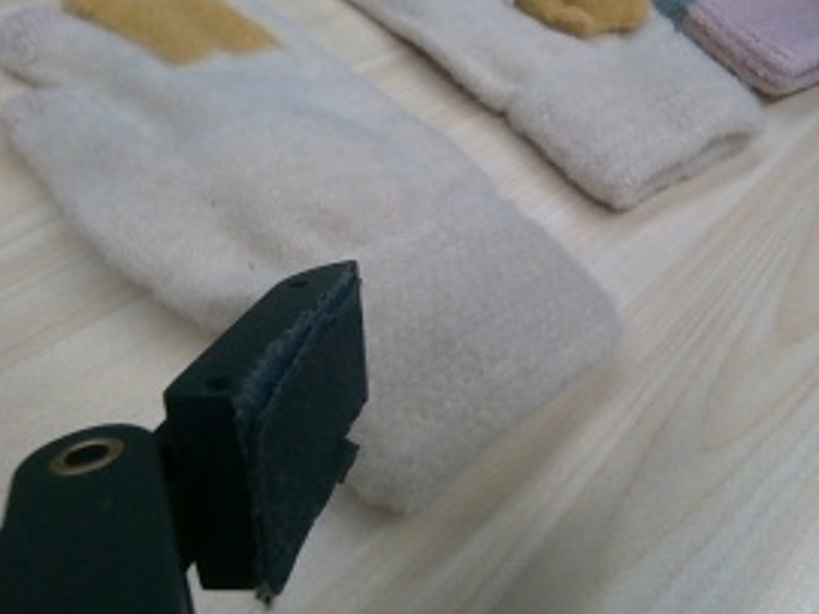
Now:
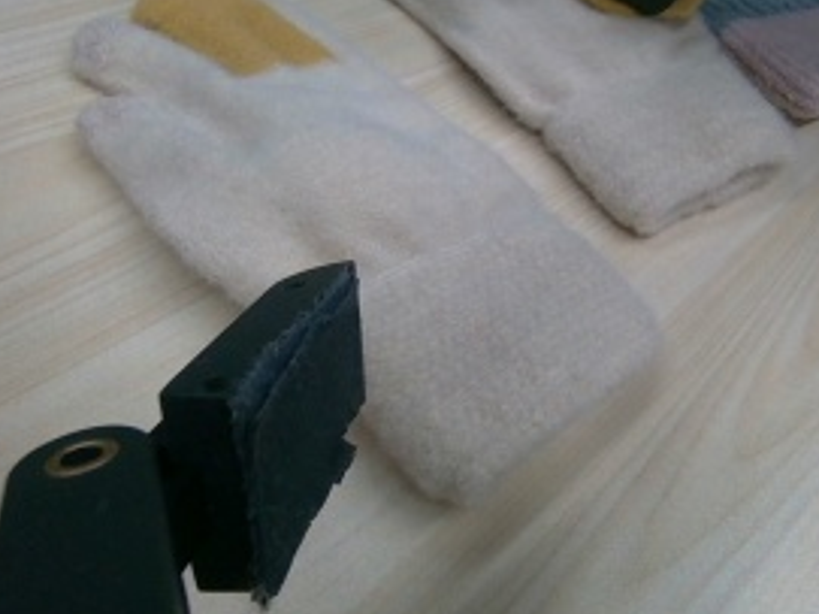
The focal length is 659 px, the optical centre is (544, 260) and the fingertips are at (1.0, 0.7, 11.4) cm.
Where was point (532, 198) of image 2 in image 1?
[486, 184]
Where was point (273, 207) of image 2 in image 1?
[202, 200]
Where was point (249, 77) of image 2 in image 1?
[185, 65]
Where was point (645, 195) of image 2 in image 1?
[621, 166]
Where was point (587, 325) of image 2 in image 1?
[540, 315]
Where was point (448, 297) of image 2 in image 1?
[391, 290]
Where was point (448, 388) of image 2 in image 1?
[388, 387]
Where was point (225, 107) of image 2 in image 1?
[156, 97]
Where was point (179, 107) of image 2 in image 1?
[110, 98]
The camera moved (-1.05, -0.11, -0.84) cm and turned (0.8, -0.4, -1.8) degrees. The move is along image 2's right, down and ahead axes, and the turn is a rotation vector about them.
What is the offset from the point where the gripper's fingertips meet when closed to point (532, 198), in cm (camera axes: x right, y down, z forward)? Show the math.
Match in image 1: (486, 184)
Lens distortion: small
Corrected for the turn = (486, 184) rotated by (-0.8, 0.4, 1.8) degrees = (493, 192)
Parallax in x = 493 - 532 = -39 px
Pixels from centre = 493 - 544 = -51 px
Depth = (focal length * move right - pixels from centre * move ahead) / parallax = (659 * (-1.05) - (-51) * (-0.84)) / (-39) = (-691.95 - 42.84) / (-39) = -734.79 / (-39) = 18.8 cm
Right of the camera = (x - centre x) * depth / focal length = (532 - 544) * 18.8 / 659 = -0.3 cm
Down from the camera = (y - centre y) * depth / focal length = (198 - 260) * 18.8 / 659 = -1.8 cm
Offset = (right, down, depth) - fingertips = (-0.3, -1.8, 18.8) - (1.0, 0.7, 11.4) = (-1.3, -2.5, 7.4) cm
Between the fingers? no
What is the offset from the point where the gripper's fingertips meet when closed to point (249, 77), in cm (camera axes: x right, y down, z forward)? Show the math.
Match in image 1: (185, 65)
Lens distortion: small
Corrected for the turn = (185, 65) rotated by (-0.8, 0.4, 1.8) degrees = (199, 65)
Parallax in x = 199 - 249 = -50 px
Pixels from centre = 199 - 544 = -345 px
Depth = (focal length * move right - pixels from centre * move ahead) / parallax = (659 * (-1.05) - (-345) * (-0.84)) / (-50) = (-691.95 - 289.8) / (-50) = -981.75 / (-50) = 19.6 cm
Right of the camera = (x - centre x) * depth / focal length = (249 - 544) * 19.6 / 659 = -8.8 cm
Down from the camera = (y - centre y) * depth / focal length = (77 - 260) * 19.6 / 659 = -5.4 cm
Offset = (right, down, depth) - fingertips = (-8.8, -5.4, 19.6) - (1.0, 0.7, 11.4) = (-9.8, -6.1, 8.2) cm
Between the fingers? no
